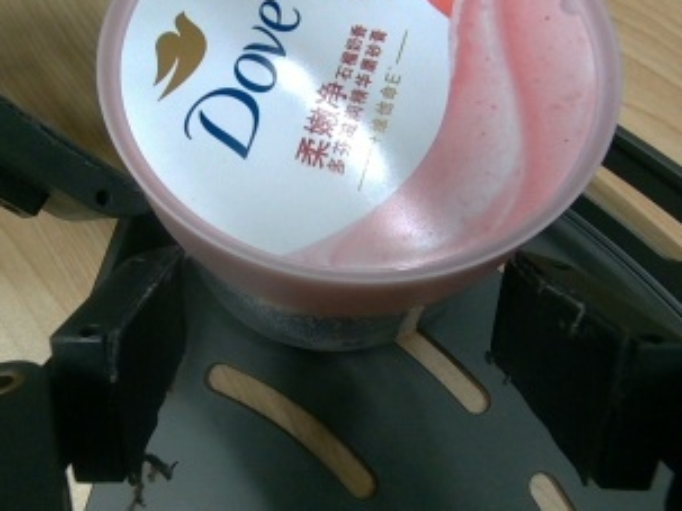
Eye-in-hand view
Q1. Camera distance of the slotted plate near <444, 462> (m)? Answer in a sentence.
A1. That's 0.135 m.

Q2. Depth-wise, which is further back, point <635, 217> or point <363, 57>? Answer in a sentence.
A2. I'd go with point <635, 217>.

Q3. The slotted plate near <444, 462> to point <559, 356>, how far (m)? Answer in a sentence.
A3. I'd say 0.066 m.

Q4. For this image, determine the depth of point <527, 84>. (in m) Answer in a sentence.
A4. Point <527, 84> sits about 0.094 m away.

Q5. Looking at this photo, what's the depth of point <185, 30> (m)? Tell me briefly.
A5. Somewhere near 0.092 m.

